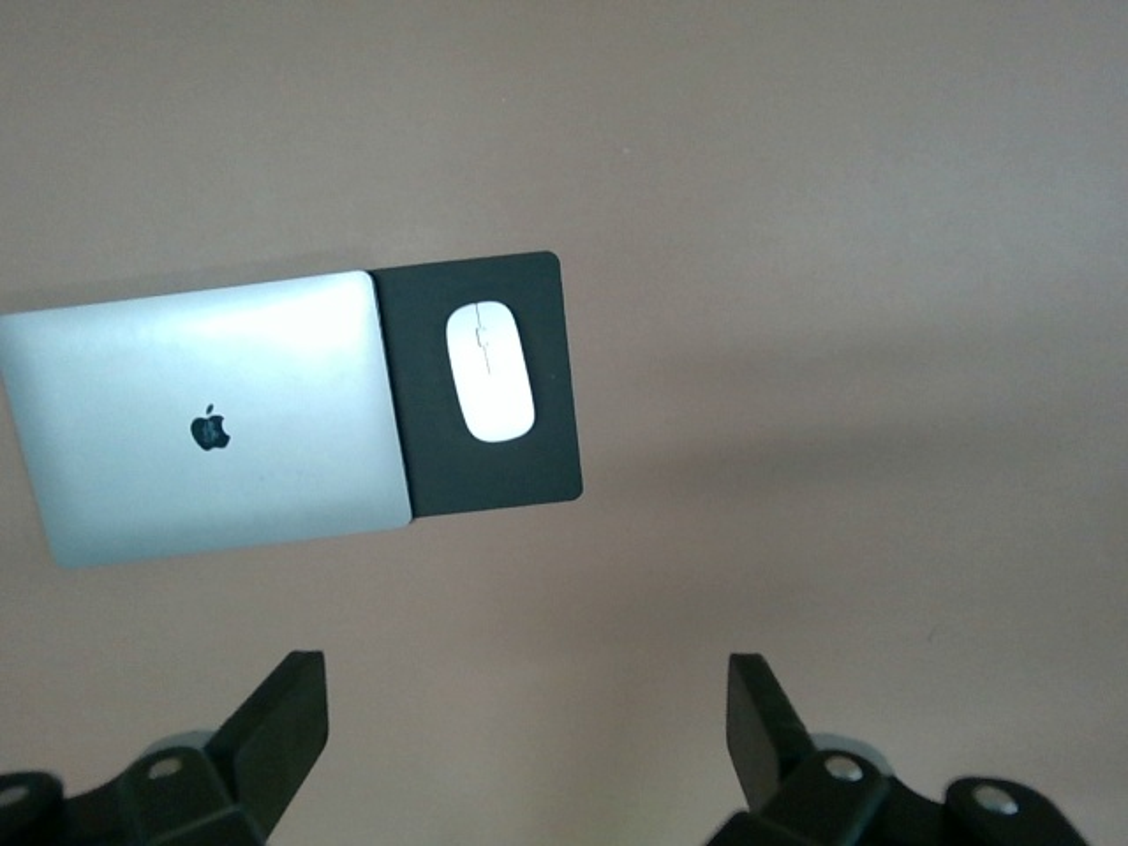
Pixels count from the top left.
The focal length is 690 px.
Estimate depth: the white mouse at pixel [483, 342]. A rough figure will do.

55 centimetres.

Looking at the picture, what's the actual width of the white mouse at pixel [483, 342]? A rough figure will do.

6 centimetres.

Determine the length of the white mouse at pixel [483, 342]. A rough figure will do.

11 centimetres.

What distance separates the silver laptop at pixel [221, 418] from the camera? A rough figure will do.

55 centimetres.

